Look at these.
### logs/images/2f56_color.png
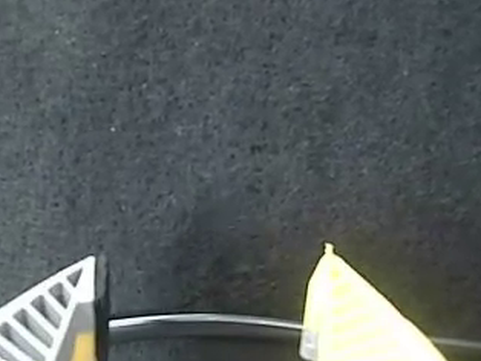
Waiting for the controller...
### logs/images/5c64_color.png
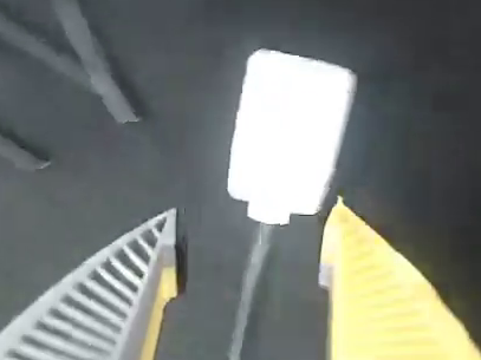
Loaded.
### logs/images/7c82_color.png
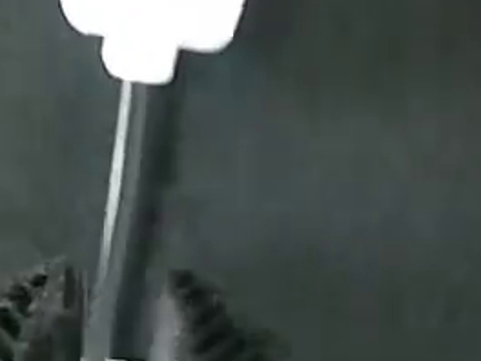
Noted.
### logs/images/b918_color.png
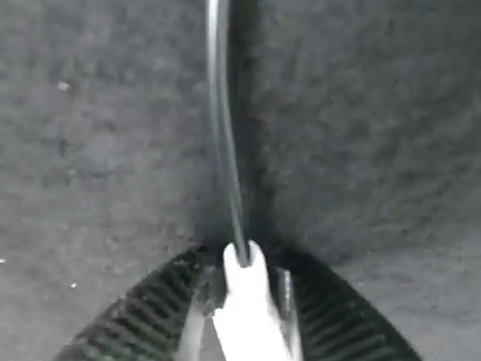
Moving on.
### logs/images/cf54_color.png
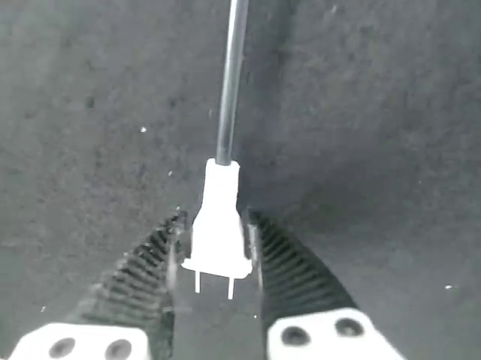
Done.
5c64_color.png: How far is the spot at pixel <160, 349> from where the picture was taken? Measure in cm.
21.5
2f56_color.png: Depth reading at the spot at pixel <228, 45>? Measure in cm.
14.0
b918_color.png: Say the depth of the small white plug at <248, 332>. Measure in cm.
12.6
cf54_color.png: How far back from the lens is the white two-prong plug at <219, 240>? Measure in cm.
12.1
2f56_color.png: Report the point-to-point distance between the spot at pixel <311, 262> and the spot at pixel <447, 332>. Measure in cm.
2.7
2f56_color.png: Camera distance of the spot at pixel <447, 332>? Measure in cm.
13.5
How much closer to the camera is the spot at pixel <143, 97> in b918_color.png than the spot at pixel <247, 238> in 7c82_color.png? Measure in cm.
9.0
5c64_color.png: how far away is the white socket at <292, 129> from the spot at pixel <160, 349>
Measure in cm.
11.0
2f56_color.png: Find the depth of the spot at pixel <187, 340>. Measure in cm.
13.9
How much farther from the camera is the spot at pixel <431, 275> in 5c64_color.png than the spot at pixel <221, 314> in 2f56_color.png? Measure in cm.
5.8
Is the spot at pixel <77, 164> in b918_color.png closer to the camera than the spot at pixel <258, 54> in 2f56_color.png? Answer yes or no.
yes
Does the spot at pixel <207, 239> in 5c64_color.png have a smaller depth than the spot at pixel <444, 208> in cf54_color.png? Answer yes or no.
no
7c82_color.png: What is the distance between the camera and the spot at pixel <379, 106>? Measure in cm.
16.1
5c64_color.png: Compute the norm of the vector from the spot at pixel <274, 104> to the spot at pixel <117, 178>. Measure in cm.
7.7
